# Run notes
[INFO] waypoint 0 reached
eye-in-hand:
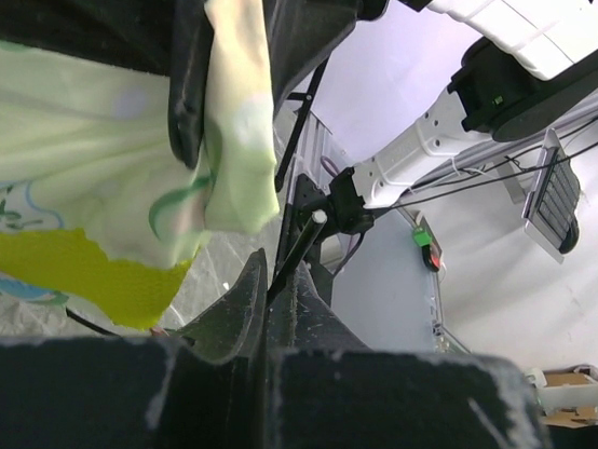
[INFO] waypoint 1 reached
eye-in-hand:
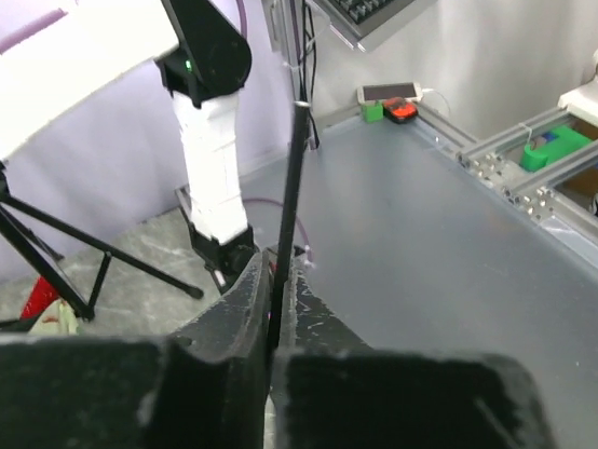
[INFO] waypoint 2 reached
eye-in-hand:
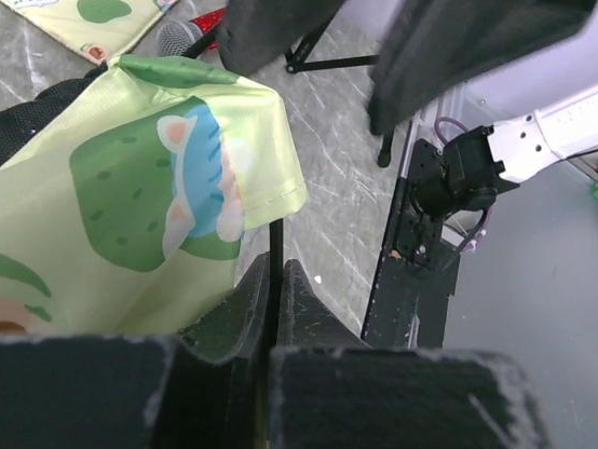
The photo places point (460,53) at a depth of 3.8 in.
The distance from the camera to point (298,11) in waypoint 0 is 4.2 in.
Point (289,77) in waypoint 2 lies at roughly 22.6 in from the camera.
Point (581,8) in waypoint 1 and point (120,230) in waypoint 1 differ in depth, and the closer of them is point (120,230) in waypoint 1.
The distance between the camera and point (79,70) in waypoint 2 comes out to 17.5 in.
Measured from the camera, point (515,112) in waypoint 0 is 15.3 in away.
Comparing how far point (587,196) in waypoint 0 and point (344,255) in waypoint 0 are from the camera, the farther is point (587,196) in waypoint 0.
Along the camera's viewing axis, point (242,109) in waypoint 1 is 32.6 in out.
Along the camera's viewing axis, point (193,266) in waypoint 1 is 28.7 in out.
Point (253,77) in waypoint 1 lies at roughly 31.5 in from the camera.
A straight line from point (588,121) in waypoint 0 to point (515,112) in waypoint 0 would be 21.5 in long.
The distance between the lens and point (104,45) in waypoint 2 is 17.8 in.
